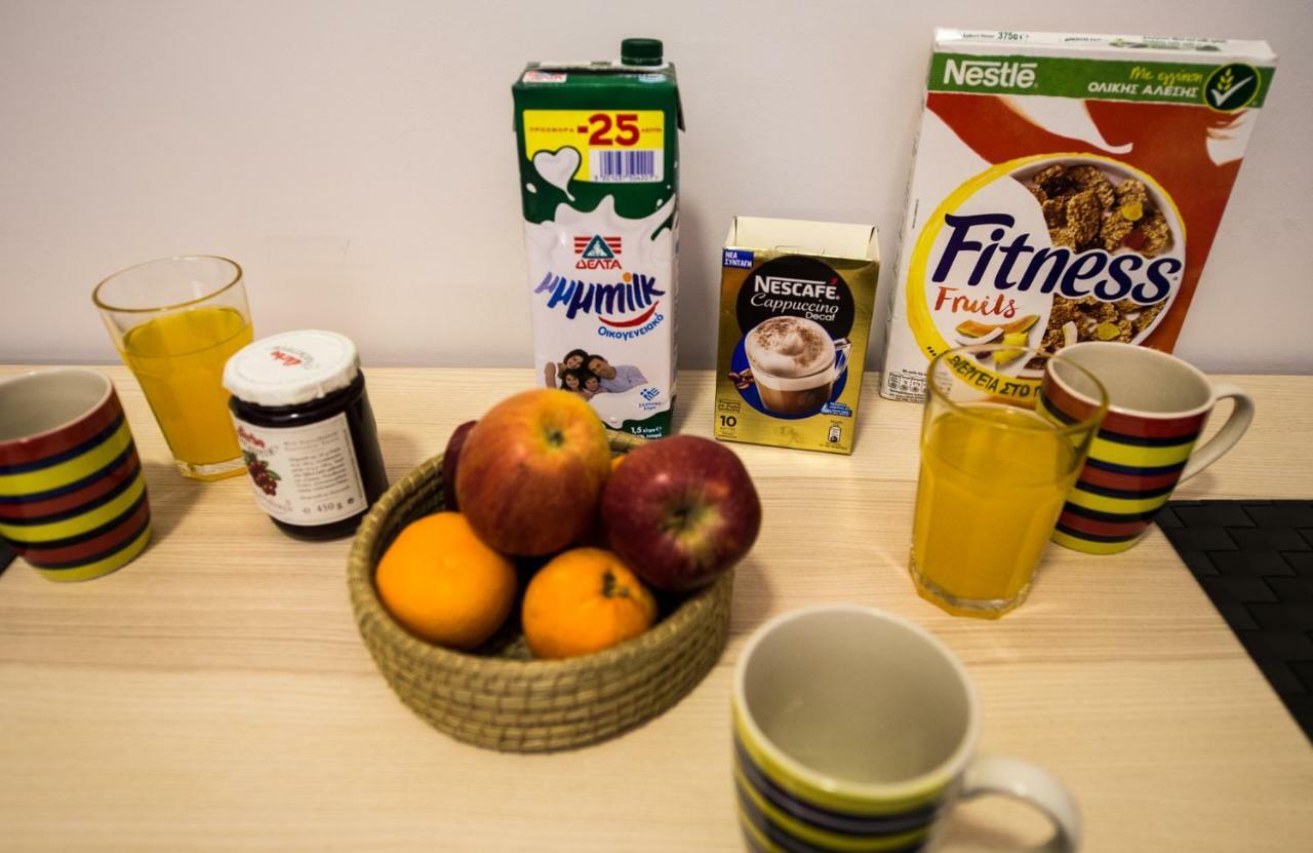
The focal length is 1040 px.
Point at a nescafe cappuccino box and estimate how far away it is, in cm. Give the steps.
Location: (795, 331)
Edge pixels: (782, 446), (805, 223)
Apparent size = sqrt((805 - 782)^2 + (446 - 223)^2) = 224 px
Physical size: about 13.2 cm
Depth = focal length * physical size / apparent size = 1040 * 13.2 / 224 = 61.3 cm
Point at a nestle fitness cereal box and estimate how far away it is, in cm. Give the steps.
Location: (1067, 191)
Edge pixels: (881, 384), (1239, 41)
Apparent size = sqrt((1239 - 881)^2 + (384 - 41)^2) = 496 px
Physical size: about 29.2 cm
Depth = focal length * physical size / apparent size = 1040 * 29.2 / 496 = 61.2 cm
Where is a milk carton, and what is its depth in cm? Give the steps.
Location: (603, 231)
Edge pixels: (595, 62), (614, 429)
Apparent size = sqrt((614 - 595)^2 + (429 - 62)^2) = 367 px
Physical size: about 20.1 cm
Depth = focal length * physical size / apparent size = 1040 * 20.1 / 367 = 57.0 cm
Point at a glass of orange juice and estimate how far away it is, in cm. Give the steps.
Location: (995, 472)
Edge pixels: (956, 614), (1027, 348)
Apparent size = sqrt((1027 - 956)^2 + (614 - 348)^2) = 275 px
Physical size: about 13.7 cm
Depth = focal length * physical size / apparent size = 1040 * 13.7 / 275 = 51.8 cm
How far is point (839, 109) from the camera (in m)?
0.64
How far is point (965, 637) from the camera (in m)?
0.51
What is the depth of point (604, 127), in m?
0.54
